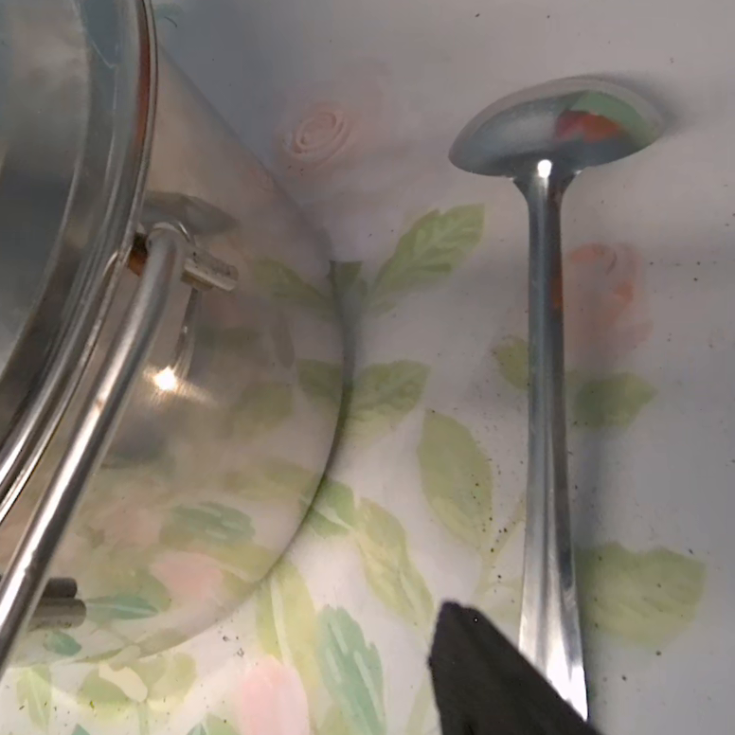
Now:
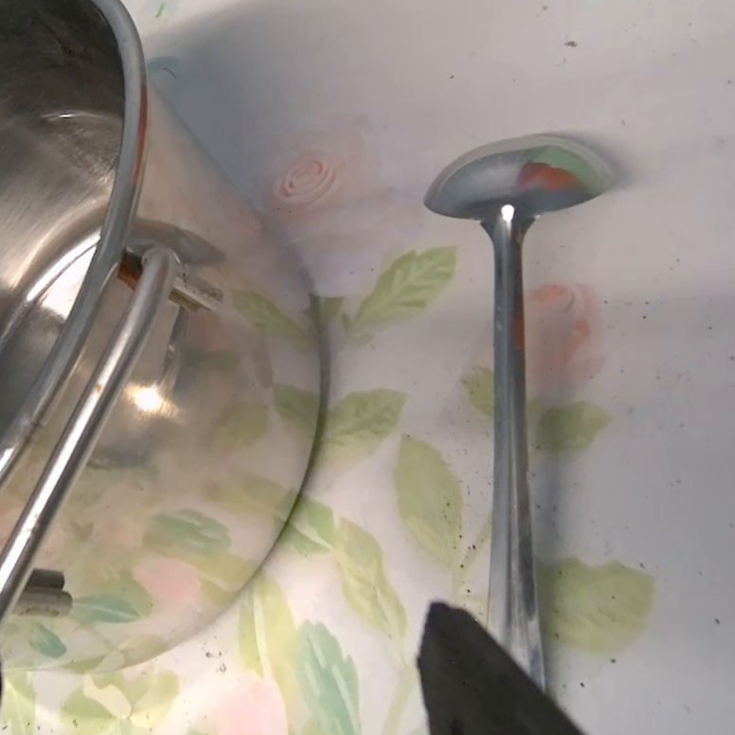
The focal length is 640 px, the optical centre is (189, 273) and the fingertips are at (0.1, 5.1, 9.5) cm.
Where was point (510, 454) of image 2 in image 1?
[547, 434]
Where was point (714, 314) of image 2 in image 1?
out of view
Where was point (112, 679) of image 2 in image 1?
[128, 664]
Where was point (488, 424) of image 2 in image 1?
[521, 399]
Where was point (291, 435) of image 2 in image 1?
[316, 414]
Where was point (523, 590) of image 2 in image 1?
[559, 578]
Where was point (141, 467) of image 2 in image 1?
[156, 462]
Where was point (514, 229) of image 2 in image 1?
[552, 187]
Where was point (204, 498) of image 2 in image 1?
[224, 489]
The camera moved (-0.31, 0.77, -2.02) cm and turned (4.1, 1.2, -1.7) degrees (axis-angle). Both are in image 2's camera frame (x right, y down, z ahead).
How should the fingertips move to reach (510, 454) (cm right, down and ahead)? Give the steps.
In image 1: (547, 434)
Lens distortion: small
Corrected for the turn = (547, 434) rotated by (-4.1, -1.2, 1.7) degrees = (531, 492)
Parallax in y = 492 − 454 = 38 px
Pixels from centre = 492 − 273 = 219 px
Depth = (focal length × move down − pixels from centre × move ahead) / parallax = (640 × 0.77 − 219 × (-2.02)) / 38 = (492.8 − (-442.38)) / 38 = 935.18 / 38 = 24.6 cm
Right of the camera ≈ 12.3 cm
Down from the camera ≈ 6.5 cm
From the fingertips = (right, down, depth) − fingertips = (12.3, 6.5, 24.6) − (0.1, 5.1, 9.5) = (12.2, 1.4, 15.1) cm
Between the fingers? no
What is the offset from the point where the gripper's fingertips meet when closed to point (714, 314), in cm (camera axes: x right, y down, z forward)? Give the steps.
In image 1: out of view, so can't triangulate
Depth by eye ≈ 23.8 cm
Right of the camera = (x − centre x) × depth / focal length = (714 − 189) × 23.8 / 640 = 19.5 cm
Down from the camera = (y − centre y) × depth / focal length = (314 − 273) × 23.8 / 640 = 1.5 cm
From the fingertips = (right, down, depth) − fingertips = (19.5, 1.5, 23.8) − (0.1, 5.1, 9.5) = (19.4, -3.6, 14.3) cm
Between the fingers? no
